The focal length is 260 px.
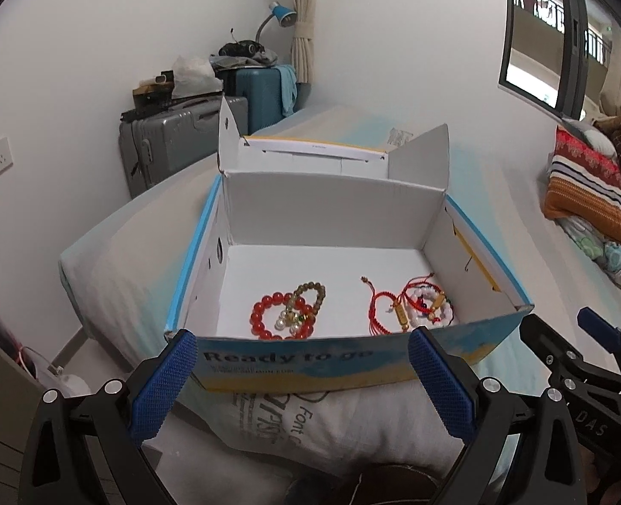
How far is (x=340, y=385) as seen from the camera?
0.23 metres

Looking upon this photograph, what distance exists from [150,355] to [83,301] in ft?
0.62

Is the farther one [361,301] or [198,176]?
[198,176]

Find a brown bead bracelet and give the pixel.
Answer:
(314, 290)

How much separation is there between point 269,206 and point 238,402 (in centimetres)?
25.4

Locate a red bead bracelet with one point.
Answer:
(263, 315)

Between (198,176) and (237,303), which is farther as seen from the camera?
(198,176)

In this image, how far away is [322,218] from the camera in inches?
14.92

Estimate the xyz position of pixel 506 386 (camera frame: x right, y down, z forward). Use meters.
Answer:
(0.267, 0.176, 0.246)

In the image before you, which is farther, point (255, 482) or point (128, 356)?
point (255, 482)

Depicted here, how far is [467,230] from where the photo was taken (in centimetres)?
31.6

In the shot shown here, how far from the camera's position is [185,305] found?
0.574 ft

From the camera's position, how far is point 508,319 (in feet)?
0.65

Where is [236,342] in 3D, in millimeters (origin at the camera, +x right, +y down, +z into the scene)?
(-46, 56, 153)

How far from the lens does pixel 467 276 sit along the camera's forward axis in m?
0.32

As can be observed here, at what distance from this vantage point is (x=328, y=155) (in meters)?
0.56

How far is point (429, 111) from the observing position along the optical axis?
108.7cm

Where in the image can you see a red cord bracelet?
(379,304)

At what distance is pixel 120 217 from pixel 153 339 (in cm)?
31.1

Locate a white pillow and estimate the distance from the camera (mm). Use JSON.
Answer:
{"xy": [304, 429], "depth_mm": 237}

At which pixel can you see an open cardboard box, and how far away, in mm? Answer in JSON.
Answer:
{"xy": [329, 366], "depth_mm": 194}

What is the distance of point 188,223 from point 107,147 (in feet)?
2.00
